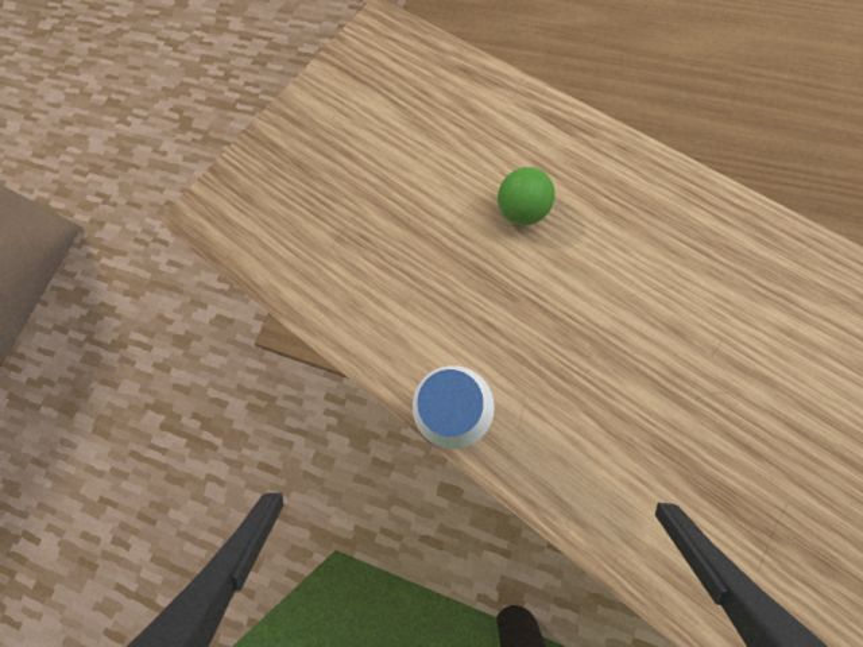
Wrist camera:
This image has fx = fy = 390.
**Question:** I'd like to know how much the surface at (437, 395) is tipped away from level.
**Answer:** approximately 0 degrees

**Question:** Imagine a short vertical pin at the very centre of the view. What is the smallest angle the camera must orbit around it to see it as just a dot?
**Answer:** approximately 15 degrees

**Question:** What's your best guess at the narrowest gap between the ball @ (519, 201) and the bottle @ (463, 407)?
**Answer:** approximately 5.0 inches

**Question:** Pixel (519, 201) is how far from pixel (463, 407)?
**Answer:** approximately 6.8 inches

